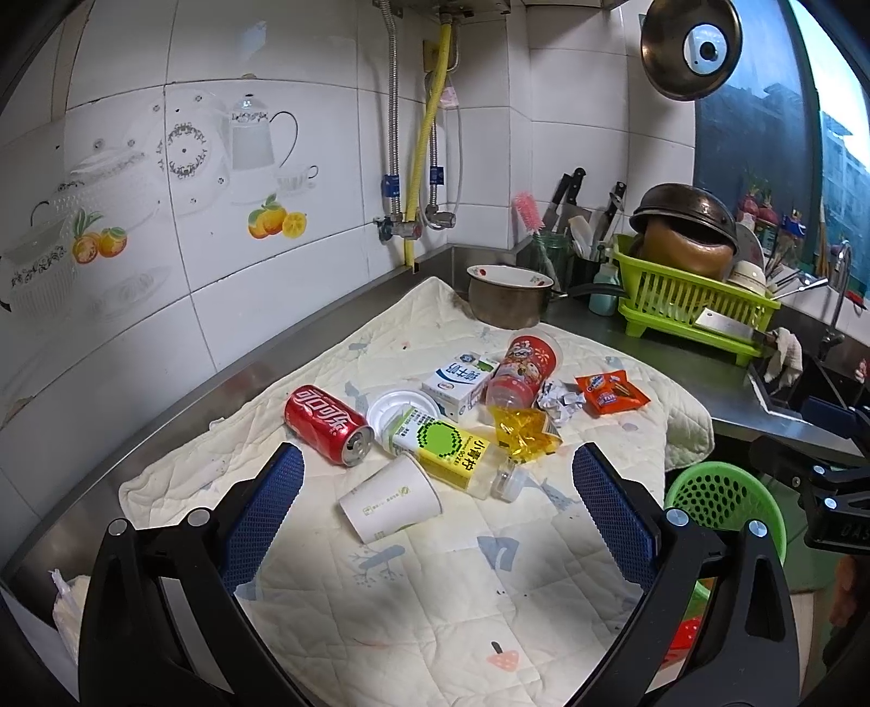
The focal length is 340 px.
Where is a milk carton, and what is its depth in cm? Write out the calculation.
Pixel: (456, 384)
Opposite edges: (446, 364), (479, 398)
Size in pixels = √((479 - 446)² + (398 - 364)²) = 47 px
Real size ≈ 6.8 cm
Distance = focal length × real size / size in pixels = 340 × 6.8 / 47 = 49.2 cm
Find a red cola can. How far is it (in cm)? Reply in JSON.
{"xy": [326, 416], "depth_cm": 36.8}
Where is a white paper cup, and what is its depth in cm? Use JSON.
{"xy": [390, 506], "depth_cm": 28.1}
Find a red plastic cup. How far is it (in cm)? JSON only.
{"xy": [529, 357], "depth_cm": 45.8}
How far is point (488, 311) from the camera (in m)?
0.675
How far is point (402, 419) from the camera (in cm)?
37.2
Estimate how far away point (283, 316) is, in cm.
44.2
